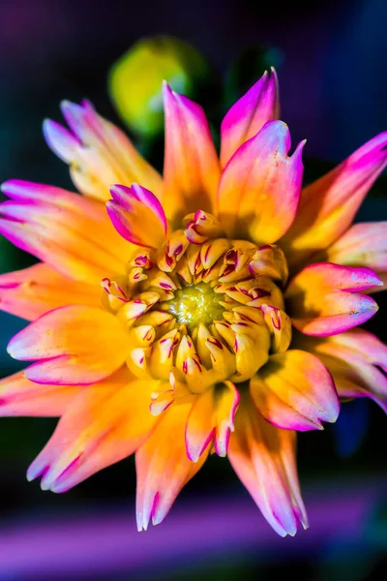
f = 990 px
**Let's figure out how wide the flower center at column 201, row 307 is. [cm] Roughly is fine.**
around 4 cm

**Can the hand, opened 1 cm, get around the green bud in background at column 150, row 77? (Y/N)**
N

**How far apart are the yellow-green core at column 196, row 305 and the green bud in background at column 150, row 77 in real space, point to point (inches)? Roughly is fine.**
around 3 in

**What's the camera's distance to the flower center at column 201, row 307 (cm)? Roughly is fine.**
around 23 cm

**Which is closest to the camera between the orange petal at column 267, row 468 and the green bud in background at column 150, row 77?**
the orange petal

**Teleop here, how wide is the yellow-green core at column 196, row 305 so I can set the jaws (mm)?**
around 12 mm

